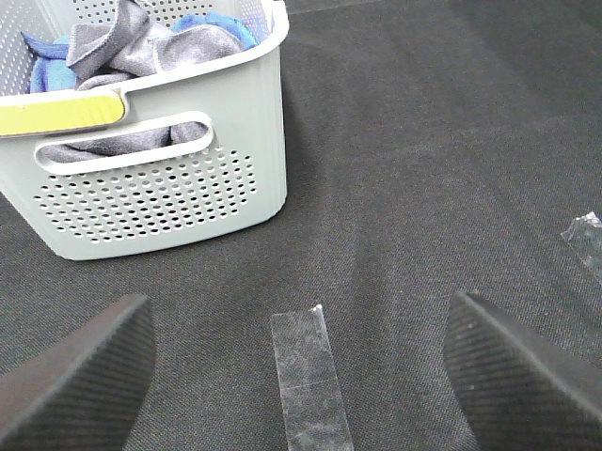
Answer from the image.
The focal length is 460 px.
Input: Lateral offset, tool tip to the grey perforated basket at [169, 187]? Roughly is fine.
Output: Left by 4 inches
Input: Is the greyish-purple towel at [132, 43] leftwards compared to the claw? Yes or no?
Output: Yes
Input: Homework: in the wrist camera image, how far above or below the gripper axis is the greyish-purple towel at [132, 43]? Roughly is fine.
Output: Up by 2 inches
Input: How far does the TCP still need to travel forward to reach the level of the greyish-purple towel at [132, 43]? Roughly is fine.
Output: ~15 inches
Input: Please estimate how far the grey perforated basket at [169, 187] lies ahead of the gripper tips along its pointing axis. Roughly is fine.
Output: ~10 inches
